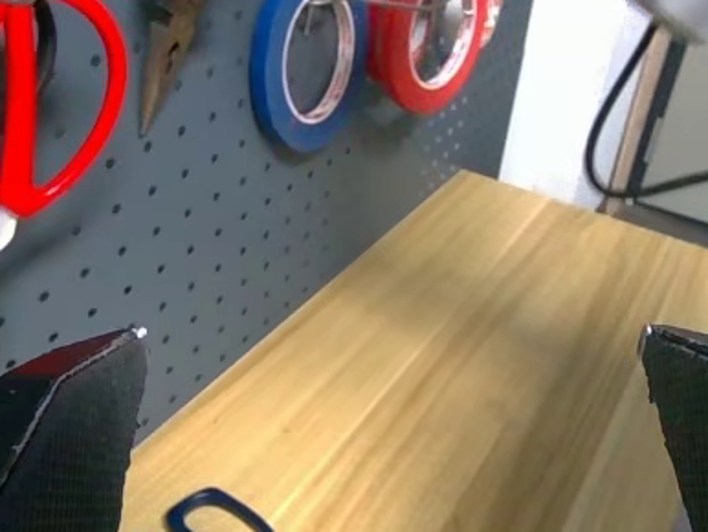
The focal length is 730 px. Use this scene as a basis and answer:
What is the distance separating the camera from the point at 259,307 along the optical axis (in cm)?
49.0

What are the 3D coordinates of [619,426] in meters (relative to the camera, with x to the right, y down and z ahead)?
(0.165, 0.101, 0.453)

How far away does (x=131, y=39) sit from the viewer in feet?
1.010

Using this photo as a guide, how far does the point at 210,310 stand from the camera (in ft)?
1.453

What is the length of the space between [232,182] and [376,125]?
0.177m

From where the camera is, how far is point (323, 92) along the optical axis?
0.451 m

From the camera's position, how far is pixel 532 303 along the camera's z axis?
0.563 metres

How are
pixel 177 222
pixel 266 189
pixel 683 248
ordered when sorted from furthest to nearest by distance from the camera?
pixel 683 248 > pixel 266 189 > pixel 177 222

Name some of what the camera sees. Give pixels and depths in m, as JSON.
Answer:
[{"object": "red tape", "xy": [435, 24], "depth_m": 0.503}, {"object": "blue roll", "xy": [307, 50], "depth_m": 0.423}]

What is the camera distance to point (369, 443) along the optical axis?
429 millimetres

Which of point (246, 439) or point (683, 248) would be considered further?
point (683, 248)

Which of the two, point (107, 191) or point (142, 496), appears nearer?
point (107, 191)

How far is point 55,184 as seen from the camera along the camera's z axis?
0.257m

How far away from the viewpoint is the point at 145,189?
358 millimetres

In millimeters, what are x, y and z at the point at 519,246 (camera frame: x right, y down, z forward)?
(144, -17, 638)

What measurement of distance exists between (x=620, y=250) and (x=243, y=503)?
0.426 m

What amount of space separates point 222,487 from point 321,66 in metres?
0.254

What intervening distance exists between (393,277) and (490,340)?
3.82 inches
